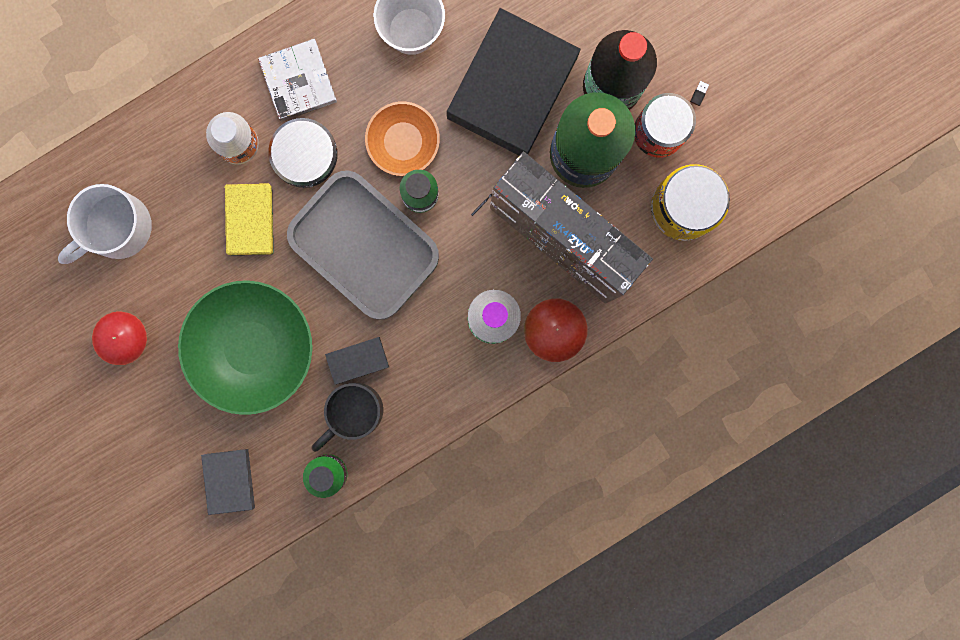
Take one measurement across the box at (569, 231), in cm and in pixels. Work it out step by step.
Actual size ≈ 18.9 cm
Edges: (502, 176), (631, 283)
Size in the image = sqrt((631 - 502)^2 + (283 - 176)^2) = 168 px
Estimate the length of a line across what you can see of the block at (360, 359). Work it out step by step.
Actual size ≈ 7.0 cm
Edges: (330, 369), (384, 352)
Size in the image = sqrt((384 - 330)^2 + (369 - 352)^2) = 57 px
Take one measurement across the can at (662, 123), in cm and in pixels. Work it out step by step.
Actual size ≈ 6.4 cm
Edges: (645, 106), (682, 143)
Size in the image = sqrt((682 - 645)^2 + (143 - 106)^2) = 52 px
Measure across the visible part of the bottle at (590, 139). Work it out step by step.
Actual size ≈ 8.2 cm
Edges: (559, 124), (624, 156)
Size in the image = sqrt((624 - 559)^2 + (156 - 124)^2) = 72 px
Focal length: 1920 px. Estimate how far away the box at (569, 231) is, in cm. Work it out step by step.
Depth = focal length * actual size / size in the image = 1920 * 18.9 / 168 = 216.0 cm
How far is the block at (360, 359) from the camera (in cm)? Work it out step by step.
Depth = focal length * actual size / size in the image = 1920 * 7.0 / 57 = 235.8 cm
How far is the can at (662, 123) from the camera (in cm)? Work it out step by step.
Depth = focal length * actual size / size in the image = 1920 * 6.4 / 52 = 236.3 cm
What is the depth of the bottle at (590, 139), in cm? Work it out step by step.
Depth = focal length * actual size / size in the image = 1920 * 8.2 / 72 = 218.7 cm
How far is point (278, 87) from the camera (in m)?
2.413
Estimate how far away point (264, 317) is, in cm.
242.5
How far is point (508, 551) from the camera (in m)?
3.170
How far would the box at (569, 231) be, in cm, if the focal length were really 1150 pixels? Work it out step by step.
Depth = focal length * actual size / size in the image = 1150 * 18.9 / 168 = 129.4 cm
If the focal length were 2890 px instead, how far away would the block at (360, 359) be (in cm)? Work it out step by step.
Depth = focal length * actual size / size in the image = 2890 * 7.0 / 57 = 354.9 cm
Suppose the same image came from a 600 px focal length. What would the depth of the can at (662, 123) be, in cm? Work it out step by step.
Depth = focal length * actual size / size in the image = 600 * 6.4 / 52 = 73.8 cm
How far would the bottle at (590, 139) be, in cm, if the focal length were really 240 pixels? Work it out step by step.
Depth = focal length * actual size / size in the image = 240 * 8.2 / 72 = 27.3 cm
